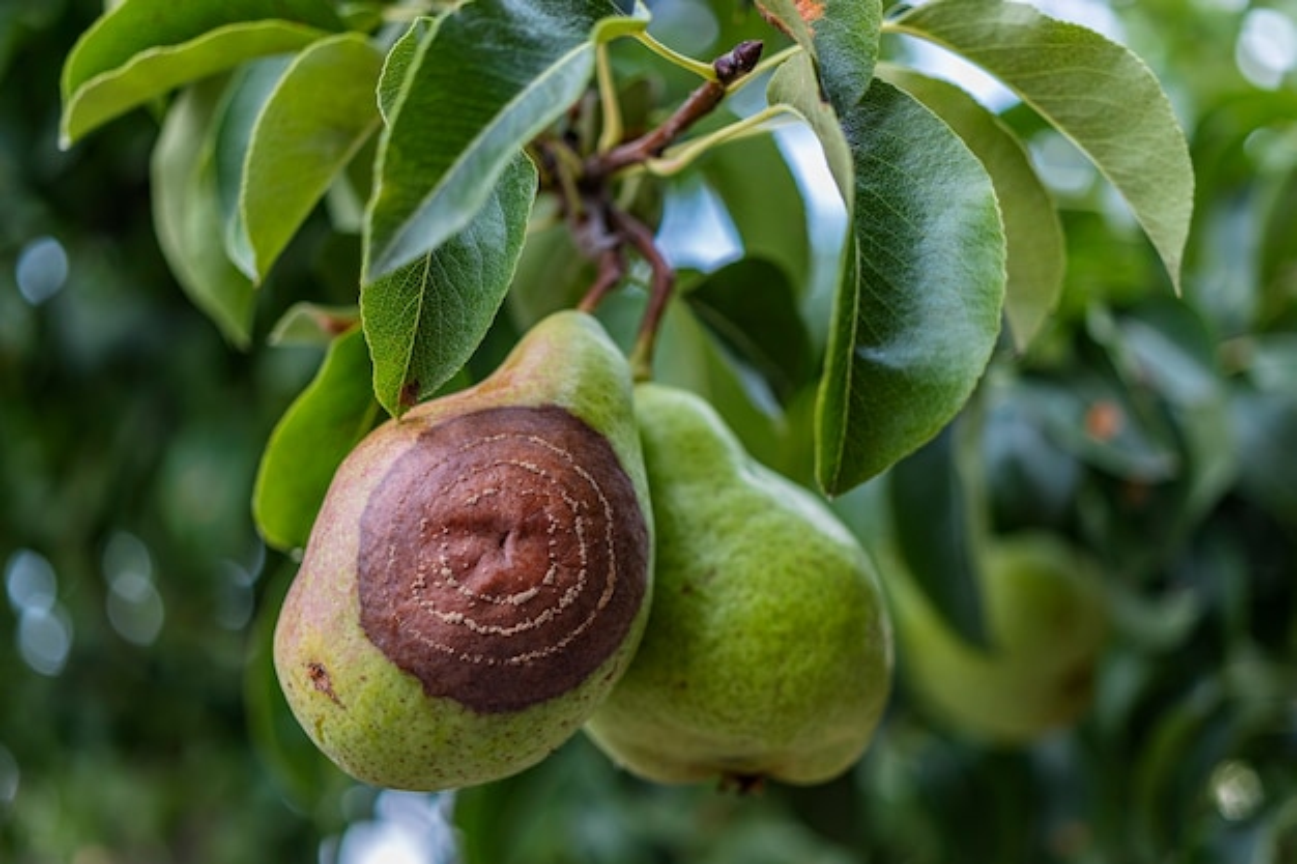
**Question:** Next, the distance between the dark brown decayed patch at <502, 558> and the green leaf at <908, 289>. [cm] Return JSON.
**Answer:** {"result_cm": 8.5}

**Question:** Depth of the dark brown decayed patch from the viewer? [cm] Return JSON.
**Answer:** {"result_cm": 38.1}

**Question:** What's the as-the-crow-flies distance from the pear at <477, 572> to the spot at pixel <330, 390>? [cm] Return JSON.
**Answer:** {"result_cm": 7.7}

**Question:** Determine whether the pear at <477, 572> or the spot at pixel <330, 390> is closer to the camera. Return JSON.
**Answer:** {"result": "pear at <477, 572>"}

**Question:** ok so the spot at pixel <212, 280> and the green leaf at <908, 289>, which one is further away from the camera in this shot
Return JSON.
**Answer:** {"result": "spot at pixel <212, 280>"}

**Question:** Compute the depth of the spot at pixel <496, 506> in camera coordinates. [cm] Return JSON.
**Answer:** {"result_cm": 38.3}

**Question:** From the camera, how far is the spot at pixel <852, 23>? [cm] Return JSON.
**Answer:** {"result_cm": 38.8}

